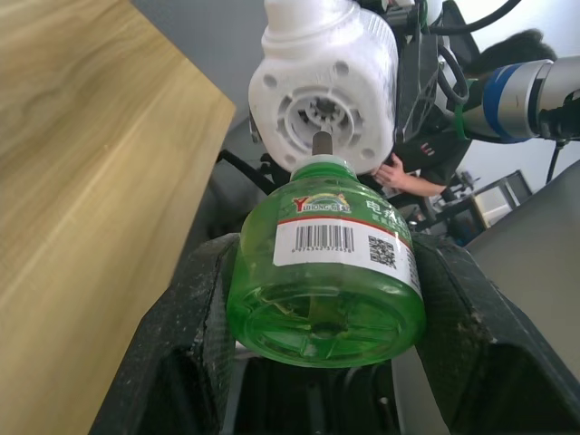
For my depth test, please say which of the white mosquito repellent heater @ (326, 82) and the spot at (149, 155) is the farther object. the spot at (149, 155)
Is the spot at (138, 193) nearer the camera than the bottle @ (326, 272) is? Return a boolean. false
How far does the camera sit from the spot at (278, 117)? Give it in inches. 5.3 inches
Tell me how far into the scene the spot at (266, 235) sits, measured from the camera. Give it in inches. 3.0 inches
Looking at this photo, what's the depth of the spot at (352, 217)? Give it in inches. 2.9 inches
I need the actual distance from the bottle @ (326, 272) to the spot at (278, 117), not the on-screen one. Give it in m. 0.085 meters
